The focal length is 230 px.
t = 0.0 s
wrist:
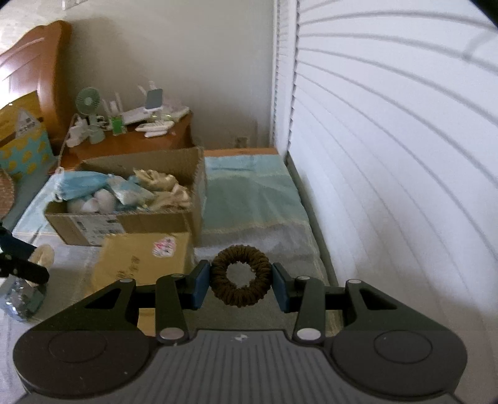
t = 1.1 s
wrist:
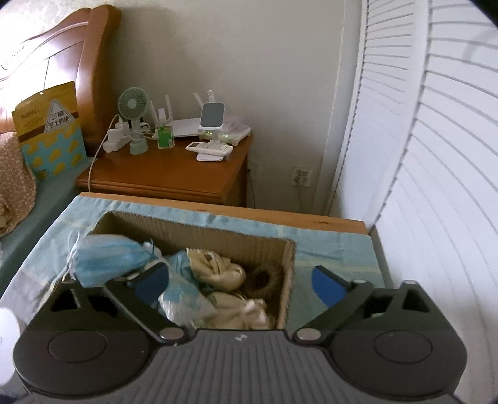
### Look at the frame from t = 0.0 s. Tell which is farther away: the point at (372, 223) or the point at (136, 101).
the point at (136, 101)

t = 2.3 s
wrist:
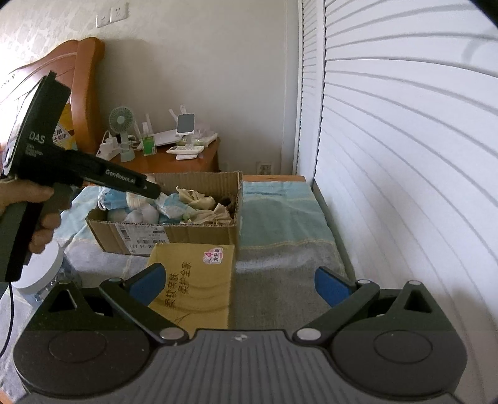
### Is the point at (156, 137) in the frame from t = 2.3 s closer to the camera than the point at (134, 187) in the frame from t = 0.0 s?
no

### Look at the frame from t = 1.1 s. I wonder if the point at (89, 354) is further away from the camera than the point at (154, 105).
no

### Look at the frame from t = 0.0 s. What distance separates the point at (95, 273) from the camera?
about 7.3 inches

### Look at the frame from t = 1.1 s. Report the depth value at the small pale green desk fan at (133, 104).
about 23.7 inches

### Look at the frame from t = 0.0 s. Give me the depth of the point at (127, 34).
about 25.4 inches

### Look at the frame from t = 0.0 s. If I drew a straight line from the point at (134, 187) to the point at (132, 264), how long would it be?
about 5.1 inches

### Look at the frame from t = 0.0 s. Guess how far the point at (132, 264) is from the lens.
about 7.6 inches

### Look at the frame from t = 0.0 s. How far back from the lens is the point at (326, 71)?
about 9.6 inches

